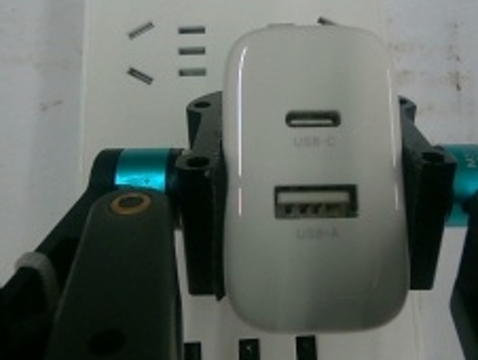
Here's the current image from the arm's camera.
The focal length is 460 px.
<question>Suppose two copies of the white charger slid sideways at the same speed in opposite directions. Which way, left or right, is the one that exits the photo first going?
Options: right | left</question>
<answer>right</answer>
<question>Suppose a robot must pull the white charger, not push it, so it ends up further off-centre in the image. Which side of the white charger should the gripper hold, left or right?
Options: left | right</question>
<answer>right</answer>
